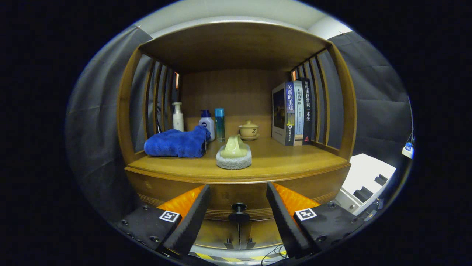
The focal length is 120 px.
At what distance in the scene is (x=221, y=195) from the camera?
190 mm

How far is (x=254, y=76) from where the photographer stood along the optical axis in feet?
1.635

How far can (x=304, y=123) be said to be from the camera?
0.364 meters

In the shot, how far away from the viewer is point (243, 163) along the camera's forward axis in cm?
22.4

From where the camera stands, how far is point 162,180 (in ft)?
0.599

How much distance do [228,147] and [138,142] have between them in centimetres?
93.5

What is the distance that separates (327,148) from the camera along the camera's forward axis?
0.959 ft

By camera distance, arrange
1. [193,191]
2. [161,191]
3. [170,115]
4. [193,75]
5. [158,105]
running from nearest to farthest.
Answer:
[193,191] → [161,191] → [158,105] → [170,115] → [193,75]

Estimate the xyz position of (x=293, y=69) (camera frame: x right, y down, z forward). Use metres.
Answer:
(0.256, -0.371, 0.436)

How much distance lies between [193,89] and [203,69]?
4.76 inches

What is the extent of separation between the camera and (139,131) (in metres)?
0.745

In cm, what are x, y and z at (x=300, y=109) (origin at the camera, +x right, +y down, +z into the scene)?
(20.3, -10.7, 35.3)

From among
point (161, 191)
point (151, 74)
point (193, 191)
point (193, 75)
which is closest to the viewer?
point (193, 191)

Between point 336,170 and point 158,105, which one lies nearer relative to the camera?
point 336,170

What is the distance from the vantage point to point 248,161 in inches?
9.12

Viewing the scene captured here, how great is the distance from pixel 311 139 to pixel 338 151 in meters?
0.142

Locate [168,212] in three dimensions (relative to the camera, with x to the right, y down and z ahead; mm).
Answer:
(-56, 68, 65)

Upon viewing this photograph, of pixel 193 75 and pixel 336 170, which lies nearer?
pixel 336 170

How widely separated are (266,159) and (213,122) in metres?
0.319

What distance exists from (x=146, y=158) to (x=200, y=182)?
20.4cm

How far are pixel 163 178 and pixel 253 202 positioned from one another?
0.576ft

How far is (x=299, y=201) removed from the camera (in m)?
0.091

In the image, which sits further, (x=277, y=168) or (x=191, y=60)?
(x=191, y=60)
